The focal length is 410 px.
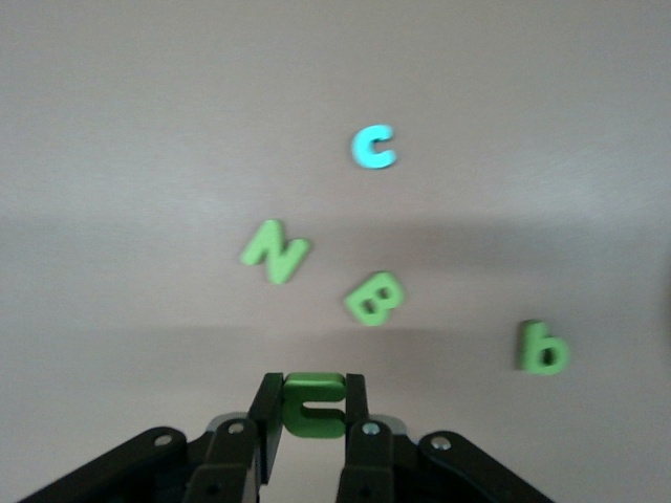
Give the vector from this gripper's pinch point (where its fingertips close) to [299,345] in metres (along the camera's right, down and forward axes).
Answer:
(-0.014, -0.006, 0.091)

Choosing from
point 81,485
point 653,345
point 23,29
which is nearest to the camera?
point 81,485

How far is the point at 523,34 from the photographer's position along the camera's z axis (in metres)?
0.24

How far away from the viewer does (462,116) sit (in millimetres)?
242

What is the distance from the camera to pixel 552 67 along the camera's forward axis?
9.41 inches

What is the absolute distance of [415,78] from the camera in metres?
0.24

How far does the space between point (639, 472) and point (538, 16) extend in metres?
0.29

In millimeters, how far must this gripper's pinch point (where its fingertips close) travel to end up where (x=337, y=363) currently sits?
93

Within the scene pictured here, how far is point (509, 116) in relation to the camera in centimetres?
24.2

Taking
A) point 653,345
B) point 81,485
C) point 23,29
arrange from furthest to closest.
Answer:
1. point 653,345
2. point 23,29
3. point 81,485

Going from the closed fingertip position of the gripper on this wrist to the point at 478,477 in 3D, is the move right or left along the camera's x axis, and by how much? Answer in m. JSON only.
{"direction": "right", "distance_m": 0.044}

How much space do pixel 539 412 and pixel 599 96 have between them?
19.9 centimetres

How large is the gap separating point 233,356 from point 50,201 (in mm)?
146

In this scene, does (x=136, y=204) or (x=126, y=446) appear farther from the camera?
(x=136, y=204)

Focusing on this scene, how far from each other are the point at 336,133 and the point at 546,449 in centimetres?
24.2

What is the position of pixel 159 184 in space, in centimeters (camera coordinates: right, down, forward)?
(-10.8, -4.3, 24.5)

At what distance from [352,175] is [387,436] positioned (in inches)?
6.45

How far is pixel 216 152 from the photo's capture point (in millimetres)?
243

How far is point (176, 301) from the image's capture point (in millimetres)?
252

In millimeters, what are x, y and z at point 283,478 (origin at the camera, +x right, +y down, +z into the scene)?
(-36, 145, 263)

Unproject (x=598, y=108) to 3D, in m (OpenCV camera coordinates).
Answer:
(0.156, -0.089, 0.241)

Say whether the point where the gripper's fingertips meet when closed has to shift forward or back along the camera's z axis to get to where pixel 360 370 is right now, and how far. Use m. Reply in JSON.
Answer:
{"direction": "forward", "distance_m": 0.092}

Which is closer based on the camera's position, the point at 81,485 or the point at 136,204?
the point at 81,485

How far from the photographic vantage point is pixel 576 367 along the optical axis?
257mm

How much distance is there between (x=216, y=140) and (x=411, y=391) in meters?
0.20

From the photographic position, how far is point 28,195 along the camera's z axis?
245 mm

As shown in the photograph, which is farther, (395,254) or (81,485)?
(395,254)
